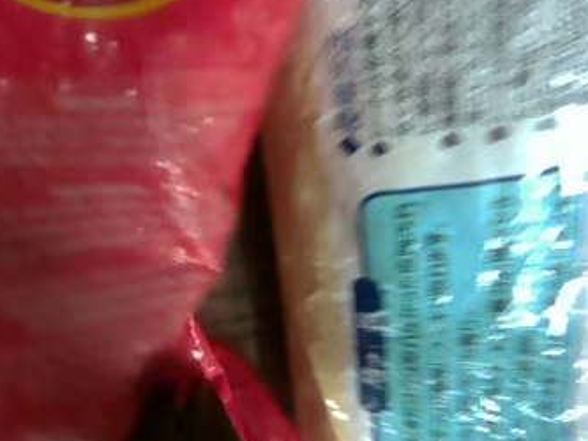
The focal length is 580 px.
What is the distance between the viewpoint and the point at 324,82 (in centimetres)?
8.4

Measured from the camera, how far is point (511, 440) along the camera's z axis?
112 millimetres

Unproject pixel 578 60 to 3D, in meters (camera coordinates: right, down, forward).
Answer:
(0.038, -0.022, 0.086)

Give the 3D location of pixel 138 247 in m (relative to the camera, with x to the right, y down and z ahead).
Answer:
(-0.024, 0.004, 0.087)

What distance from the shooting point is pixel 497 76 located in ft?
0.277

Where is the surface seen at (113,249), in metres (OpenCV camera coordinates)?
(-0.028, 0.005, 0.086)

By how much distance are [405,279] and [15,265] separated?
6.2cm

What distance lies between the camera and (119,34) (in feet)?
0.247

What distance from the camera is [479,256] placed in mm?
96

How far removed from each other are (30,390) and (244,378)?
0.039m

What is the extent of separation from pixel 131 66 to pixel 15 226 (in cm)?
3.0

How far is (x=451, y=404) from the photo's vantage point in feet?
0.350

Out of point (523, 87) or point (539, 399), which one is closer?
point (523, 87)

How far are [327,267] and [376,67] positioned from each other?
1.30 inches

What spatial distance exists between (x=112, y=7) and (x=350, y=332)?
6.4 cm

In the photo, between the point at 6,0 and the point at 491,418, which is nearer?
the point at 6,0

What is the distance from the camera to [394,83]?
0.083m

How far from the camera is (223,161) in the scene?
0.295 feet

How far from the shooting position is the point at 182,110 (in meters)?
0.083

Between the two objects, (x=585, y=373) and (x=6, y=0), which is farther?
(x=585, y=373)

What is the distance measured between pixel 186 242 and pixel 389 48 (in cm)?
4.1
